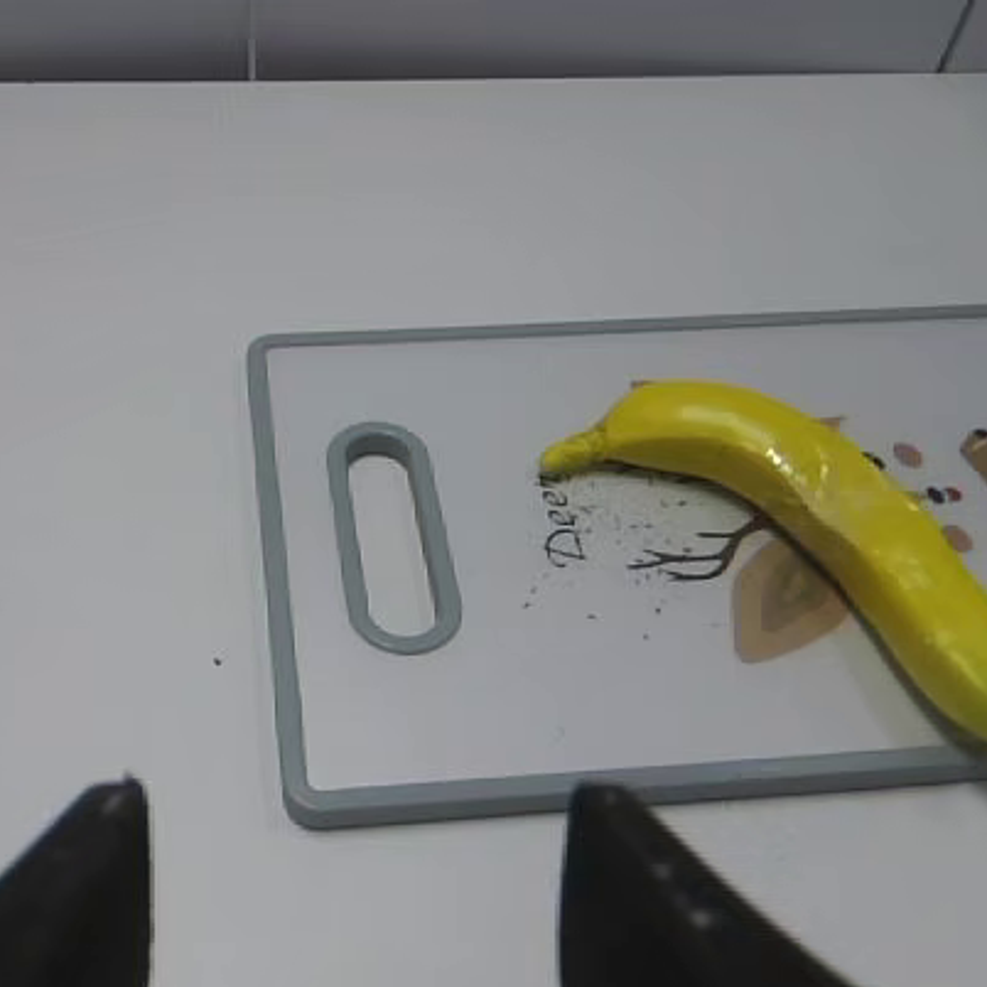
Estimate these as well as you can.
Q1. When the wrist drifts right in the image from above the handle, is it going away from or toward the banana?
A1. toward

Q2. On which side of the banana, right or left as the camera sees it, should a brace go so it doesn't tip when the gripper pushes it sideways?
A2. right

